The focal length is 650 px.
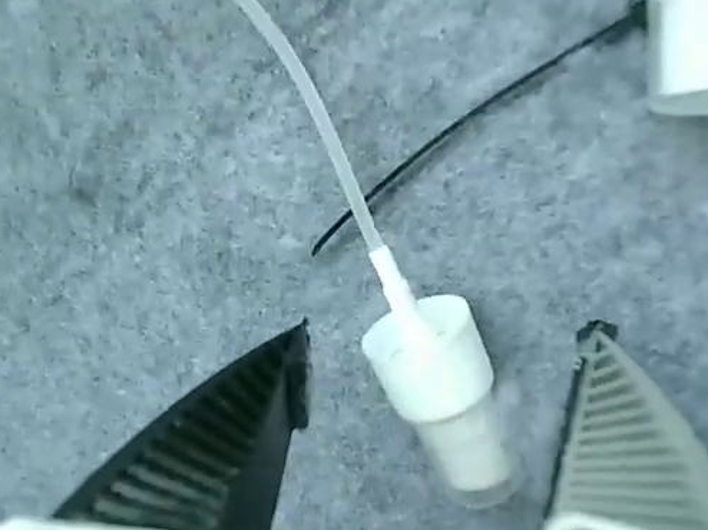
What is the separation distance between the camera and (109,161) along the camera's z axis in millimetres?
157

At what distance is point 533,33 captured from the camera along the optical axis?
0.374 feet

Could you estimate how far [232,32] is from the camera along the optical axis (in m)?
0.132

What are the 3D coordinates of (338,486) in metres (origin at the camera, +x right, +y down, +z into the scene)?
(-0.004, 0.058, 0.173)

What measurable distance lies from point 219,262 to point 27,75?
0.066 m

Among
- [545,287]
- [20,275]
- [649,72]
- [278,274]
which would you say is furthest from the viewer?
[20,275]

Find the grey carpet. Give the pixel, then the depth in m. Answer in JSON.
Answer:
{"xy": [85, 122], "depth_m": 0.154}

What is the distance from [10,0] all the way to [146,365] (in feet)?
0.323

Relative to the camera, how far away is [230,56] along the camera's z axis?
0.135 meters

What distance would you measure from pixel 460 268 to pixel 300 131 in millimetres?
45

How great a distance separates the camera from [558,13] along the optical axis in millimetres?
111

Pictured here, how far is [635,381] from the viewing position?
10.7 cm

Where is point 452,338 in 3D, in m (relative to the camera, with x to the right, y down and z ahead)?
(0.019, 0.014, 0.128)

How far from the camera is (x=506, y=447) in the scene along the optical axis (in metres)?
0.150

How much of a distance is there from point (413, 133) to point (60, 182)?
0.311ft

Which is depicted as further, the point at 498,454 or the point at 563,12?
the point at 498,454

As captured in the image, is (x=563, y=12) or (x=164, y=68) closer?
(x=563, y=12)

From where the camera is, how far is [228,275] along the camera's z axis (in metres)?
0.158
